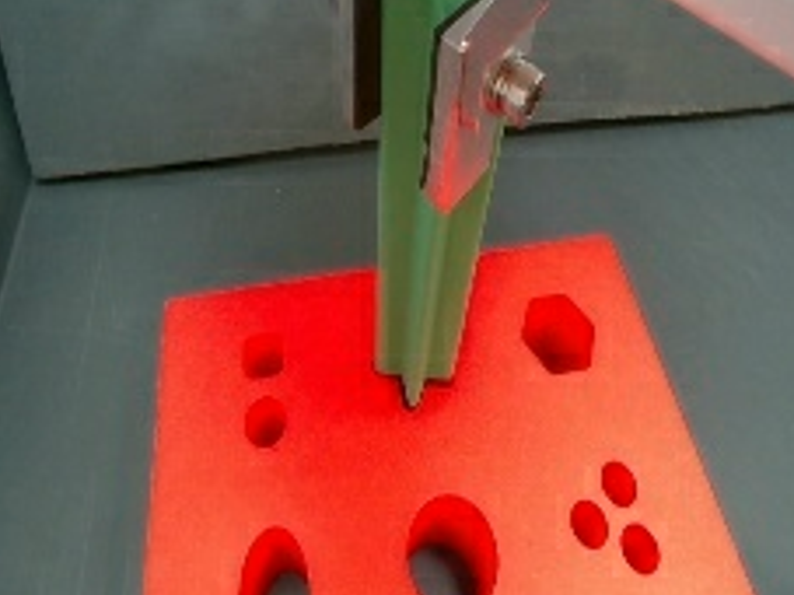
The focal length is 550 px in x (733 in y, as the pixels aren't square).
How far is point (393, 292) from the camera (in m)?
0.194
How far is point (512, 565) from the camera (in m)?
0.213
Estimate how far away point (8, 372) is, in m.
0.301
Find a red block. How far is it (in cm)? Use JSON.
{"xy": [561, 463], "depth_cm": 23.3}
